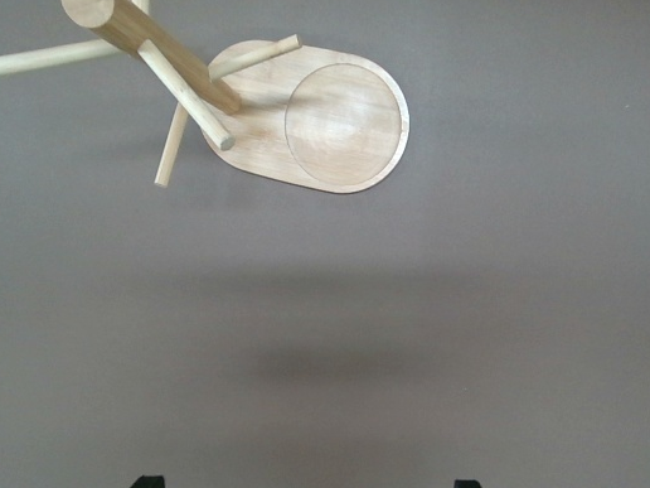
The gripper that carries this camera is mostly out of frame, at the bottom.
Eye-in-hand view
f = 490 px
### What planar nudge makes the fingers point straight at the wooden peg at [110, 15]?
Approximately 4 inches left and 7 inches up.

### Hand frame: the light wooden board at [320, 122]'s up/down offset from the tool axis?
About 8 inches up.

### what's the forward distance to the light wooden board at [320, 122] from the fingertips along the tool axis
It's 14 inches.

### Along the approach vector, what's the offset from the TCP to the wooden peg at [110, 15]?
3 inches from the fingertips.

